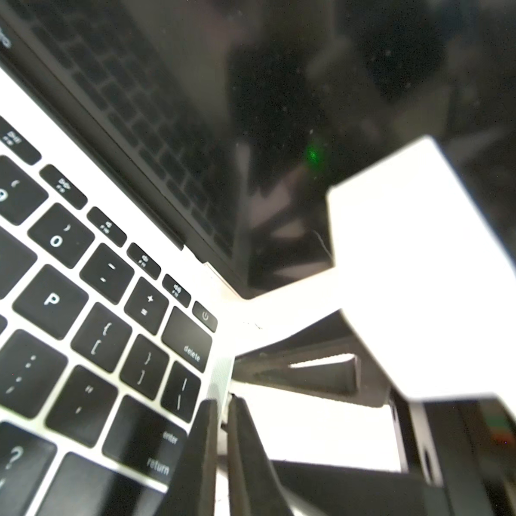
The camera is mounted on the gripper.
Measured across, the delete key comes to 15 mm.
The distance between the camera and the delete key comes out to 121 mm.
